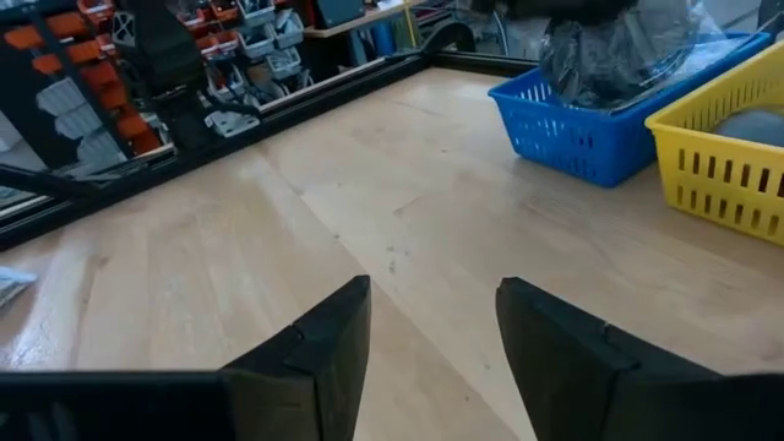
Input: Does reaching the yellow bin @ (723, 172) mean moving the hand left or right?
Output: Right!
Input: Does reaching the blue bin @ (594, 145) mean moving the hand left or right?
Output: Right!
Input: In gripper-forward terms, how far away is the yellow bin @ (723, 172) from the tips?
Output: 91 millimeters more.
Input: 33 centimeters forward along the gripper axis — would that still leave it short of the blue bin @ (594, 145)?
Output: no
